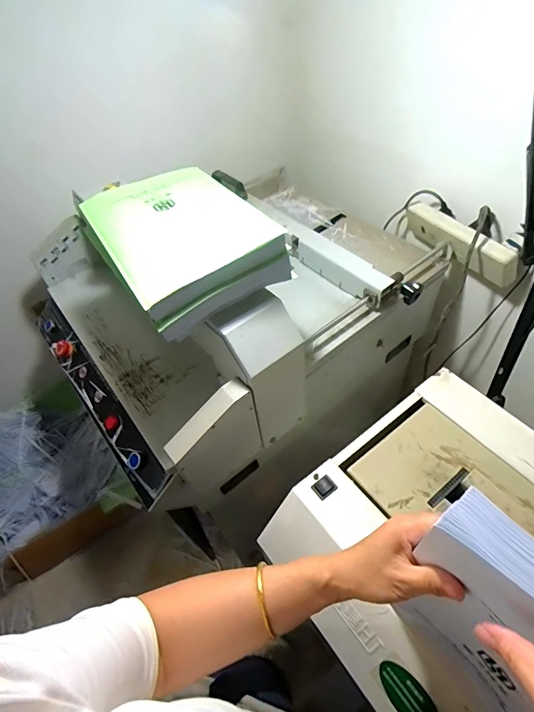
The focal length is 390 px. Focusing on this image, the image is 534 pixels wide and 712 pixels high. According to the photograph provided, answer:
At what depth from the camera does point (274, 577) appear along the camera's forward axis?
1.224ft

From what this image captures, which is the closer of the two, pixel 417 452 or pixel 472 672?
pixel 472 672

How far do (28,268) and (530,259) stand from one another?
1.235 m

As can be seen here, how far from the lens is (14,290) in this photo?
1218 mm

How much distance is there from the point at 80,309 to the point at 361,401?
768mm

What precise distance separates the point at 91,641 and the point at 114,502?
1.061 meters

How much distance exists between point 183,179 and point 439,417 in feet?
1.951

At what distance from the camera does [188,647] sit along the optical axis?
0.353 metres

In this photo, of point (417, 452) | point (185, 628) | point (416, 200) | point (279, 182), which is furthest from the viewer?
point (279, 182)

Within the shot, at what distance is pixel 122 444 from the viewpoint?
73.8cm

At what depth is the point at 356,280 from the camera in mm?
907

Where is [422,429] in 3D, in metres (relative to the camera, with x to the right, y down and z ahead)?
(0.243, 0.114, 0.613)

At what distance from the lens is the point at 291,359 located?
0.592m

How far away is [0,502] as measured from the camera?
4.261 ft

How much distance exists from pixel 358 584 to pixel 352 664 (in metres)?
0.238

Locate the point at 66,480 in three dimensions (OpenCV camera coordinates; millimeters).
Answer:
(-718, 446, 1404)

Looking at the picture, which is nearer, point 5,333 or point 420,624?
point 420,624

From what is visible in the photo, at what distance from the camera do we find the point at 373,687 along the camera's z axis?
1.599ft

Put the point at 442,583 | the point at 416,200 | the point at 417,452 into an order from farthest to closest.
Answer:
1. the point at 416,200
2. the point at 417,452
3. the point at 442,583

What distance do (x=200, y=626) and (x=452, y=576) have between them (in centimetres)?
22.4

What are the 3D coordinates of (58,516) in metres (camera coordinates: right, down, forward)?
(-0.731, 0.563, 1.373)

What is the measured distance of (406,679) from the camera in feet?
1.519

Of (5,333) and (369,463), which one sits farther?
(5,333)
